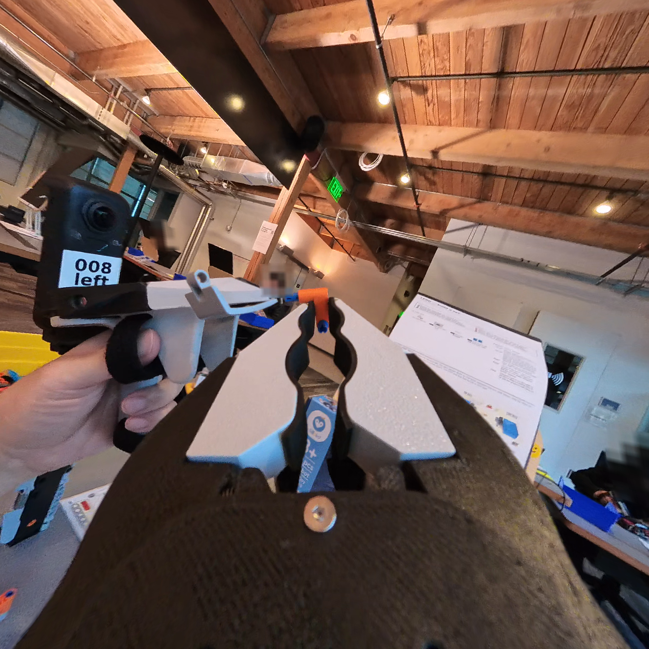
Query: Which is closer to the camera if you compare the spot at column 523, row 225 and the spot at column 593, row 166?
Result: the spot at column 593, row 166
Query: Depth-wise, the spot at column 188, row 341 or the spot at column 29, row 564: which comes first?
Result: the spot at column 188, row 341
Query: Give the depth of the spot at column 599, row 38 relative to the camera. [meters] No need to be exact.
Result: about 1.8 m
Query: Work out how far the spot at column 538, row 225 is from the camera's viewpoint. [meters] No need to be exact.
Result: about 3.5 m
